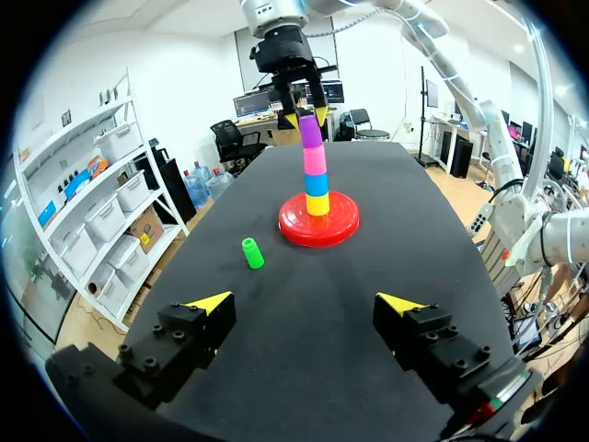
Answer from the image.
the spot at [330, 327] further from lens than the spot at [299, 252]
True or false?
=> False
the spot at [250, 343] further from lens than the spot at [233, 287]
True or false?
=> False
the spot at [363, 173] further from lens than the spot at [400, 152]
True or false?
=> False
